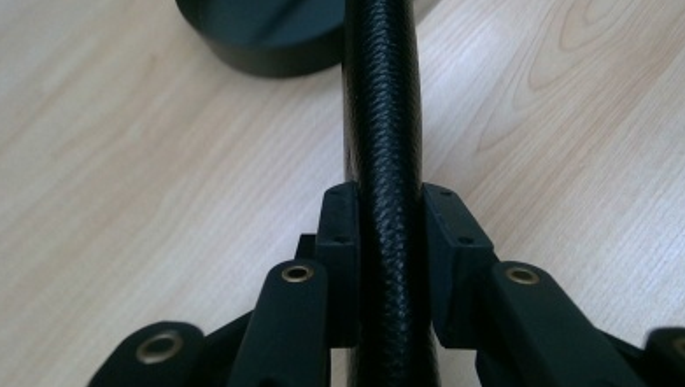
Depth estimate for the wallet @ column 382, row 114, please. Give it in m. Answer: 0.110 m
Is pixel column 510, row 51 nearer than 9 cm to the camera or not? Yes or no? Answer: No
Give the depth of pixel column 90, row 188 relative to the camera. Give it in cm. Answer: 24.7 cm
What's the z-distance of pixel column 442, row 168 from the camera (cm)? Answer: 20.1 cm
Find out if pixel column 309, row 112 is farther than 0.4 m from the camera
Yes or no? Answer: No
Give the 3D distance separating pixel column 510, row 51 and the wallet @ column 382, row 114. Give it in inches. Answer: 5.7 in
